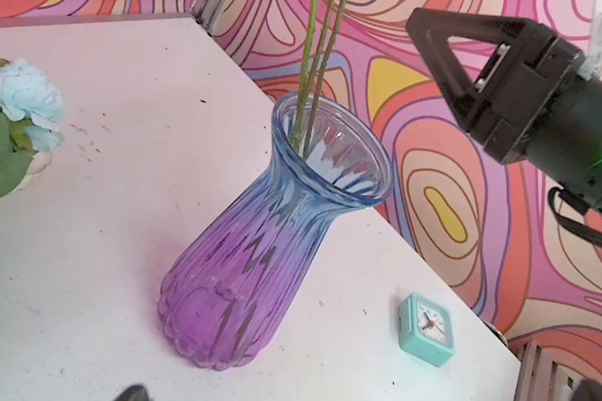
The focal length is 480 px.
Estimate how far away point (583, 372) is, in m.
0.705
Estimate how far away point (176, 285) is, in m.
0.395
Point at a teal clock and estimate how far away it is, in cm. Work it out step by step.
Position in the image: (426, 328)
Opposite edges: (398, 315), (453, 343)
Apparent size = sqrt((453 - 398)**2 + (343 - 315)**2) = 62 px
True size ~ 7.1 cm
Distance from the camera = focal length * true size / apparent size = 480 * 7.1 / 62 = 55.0 cm
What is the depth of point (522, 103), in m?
0.246
